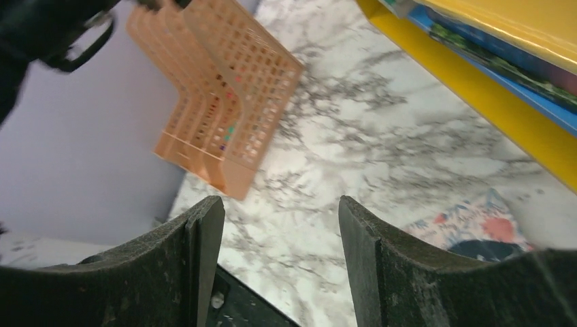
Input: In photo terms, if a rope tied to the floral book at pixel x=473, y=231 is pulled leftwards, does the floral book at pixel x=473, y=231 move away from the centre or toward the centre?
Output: Toward the centre.
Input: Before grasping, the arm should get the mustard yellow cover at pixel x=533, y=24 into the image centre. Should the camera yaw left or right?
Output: Right.
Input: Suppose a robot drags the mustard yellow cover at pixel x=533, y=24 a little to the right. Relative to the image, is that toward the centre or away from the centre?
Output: Away from the centre.
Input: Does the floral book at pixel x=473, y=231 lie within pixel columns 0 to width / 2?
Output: No.
